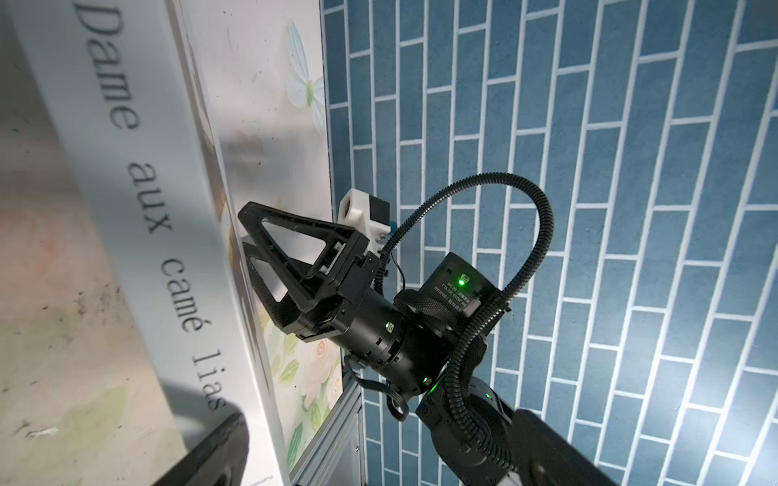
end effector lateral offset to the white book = left: 0.055 metres
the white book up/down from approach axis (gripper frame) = up: 0.099 metres
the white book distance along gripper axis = 0.008 metres
